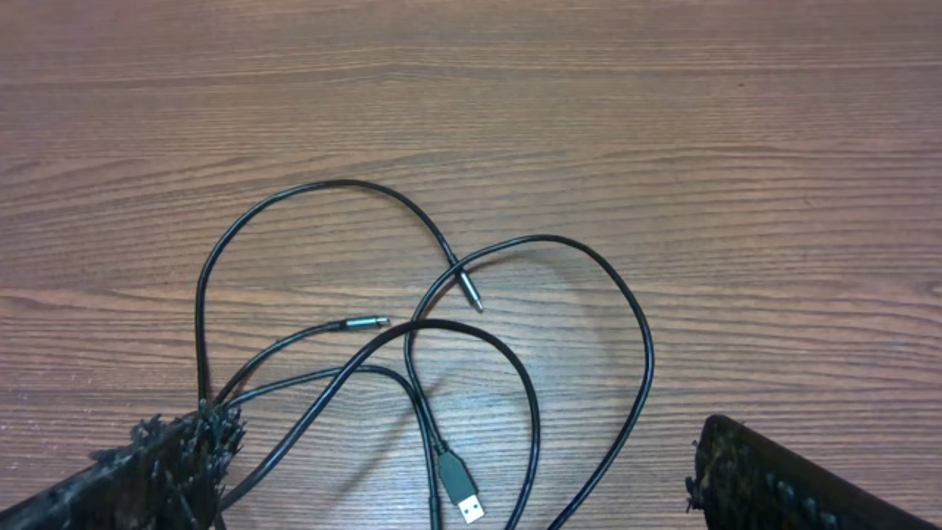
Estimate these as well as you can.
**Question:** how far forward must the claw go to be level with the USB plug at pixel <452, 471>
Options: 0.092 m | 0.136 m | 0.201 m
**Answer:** 0.136 m

